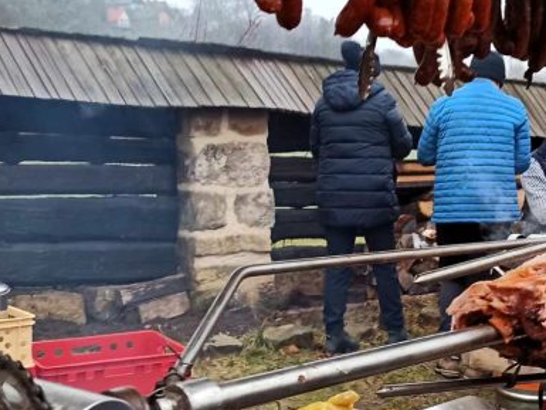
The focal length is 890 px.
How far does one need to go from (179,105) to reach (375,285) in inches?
117

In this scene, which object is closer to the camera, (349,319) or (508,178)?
(508,178)

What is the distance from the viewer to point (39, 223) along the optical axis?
8.15 m

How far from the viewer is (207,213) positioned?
27.2ft

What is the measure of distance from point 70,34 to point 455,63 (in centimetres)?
562

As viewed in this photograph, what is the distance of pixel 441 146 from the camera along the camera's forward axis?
24.4ft

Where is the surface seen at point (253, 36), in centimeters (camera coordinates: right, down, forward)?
(-27, -245, 1314)

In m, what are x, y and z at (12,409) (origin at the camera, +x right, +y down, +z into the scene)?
(-0.32, 0.25, 1.13)

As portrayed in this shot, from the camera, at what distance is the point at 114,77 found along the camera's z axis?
8.15 m

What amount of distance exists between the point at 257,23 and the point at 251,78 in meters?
5.55

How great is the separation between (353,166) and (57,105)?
2.71 metres

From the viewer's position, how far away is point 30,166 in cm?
818

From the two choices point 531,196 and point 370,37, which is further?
point 531,196

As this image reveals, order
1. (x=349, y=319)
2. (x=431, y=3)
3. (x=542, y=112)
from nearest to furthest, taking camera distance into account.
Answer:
(x=431, y=3)
(x=349, y=319)
(x=542, y=112)

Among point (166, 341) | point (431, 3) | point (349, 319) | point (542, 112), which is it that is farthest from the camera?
point (542, 112)

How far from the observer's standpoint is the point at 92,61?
321 inches

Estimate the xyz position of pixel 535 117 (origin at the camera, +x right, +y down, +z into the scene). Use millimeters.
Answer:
(3545, -1193, 11780)

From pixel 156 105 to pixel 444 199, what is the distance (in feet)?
8.76

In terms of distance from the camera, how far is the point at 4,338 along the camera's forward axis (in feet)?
16.9

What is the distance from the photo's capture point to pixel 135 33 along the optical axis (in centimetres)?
882

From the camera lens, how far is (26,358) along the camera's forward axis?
5318mm

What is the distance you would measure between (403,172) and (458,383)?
26.4 feet

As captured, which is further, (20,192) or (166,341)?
(20,192)
